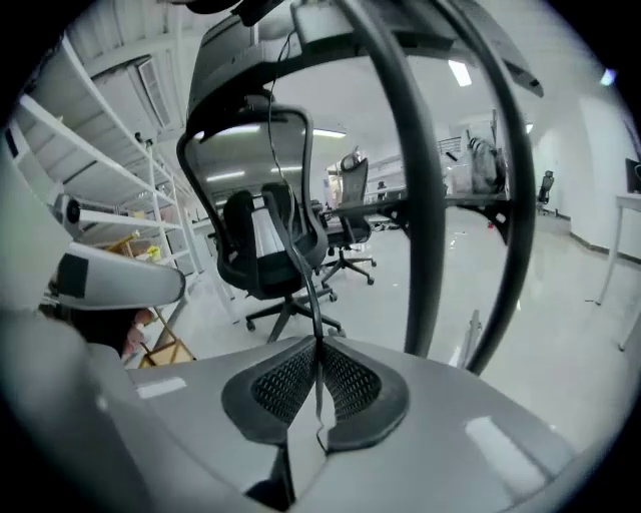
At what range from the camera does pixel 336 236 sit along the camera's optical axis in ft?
3.719

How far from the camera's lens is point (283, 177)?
0.524 metres

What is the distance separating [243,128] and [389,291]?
1.194 m

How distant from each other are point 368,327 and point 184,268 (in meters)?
3.098

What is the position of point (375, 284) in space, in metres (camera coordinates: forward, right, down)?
(1.162, 0.436, 0.205)

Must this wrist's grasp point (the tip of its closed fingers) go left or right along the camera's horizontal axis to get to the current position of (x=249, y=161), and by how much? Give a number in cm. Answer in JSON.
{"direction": "left", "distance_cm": 24.4}

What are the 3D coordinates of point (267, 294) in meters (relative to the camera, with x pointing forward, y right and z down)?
(0.573, -0.208, 0.141)

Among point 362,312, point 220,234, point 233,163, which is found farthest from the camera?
point 362,312

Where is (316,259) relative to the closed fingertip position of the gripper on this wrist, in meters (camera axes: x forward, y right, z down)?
(0.509, -0.008, -0.051)

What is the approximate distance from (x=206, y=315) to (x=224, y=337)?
53.5 cm

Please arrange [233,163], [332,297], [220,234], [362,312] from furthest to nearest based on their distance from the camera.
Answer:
[332,297] > [362,312] > [220,234] > [233,163]

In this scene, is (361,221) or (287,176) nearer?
(287,176)

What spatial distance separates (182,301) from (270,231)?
2.011 m

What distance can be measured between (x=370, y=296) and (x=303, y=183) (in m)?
0.836

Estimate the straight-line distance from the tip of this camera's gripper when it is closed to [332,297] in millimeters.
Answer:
980

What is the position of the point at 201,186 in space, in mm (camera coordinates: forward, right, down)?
(435, -430, -259)

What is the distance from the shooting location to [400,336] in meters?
0.641

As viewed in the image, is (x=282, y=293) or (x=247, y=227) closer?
(x=247, y=227)

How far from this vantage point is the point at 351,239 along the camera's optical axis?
1102 millimetres

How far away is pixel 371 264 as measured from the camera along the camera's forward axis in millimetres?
1561

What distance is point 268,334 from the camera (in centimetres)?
86.1

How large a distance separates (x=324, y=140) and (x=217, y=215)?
4082 millimetres

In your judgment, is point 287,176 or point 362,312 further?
point 362,312

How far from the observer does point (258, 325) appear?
37.85 inches

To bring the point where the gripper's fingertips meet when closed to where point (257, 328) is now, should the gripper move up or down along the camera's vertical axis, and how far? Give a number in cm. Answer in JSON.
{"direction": "down", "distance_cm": 42.0}

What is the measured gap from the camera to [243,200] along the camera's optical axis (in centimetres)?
48.8

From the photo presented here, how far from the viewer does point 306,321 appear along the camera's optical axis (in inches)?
35.03
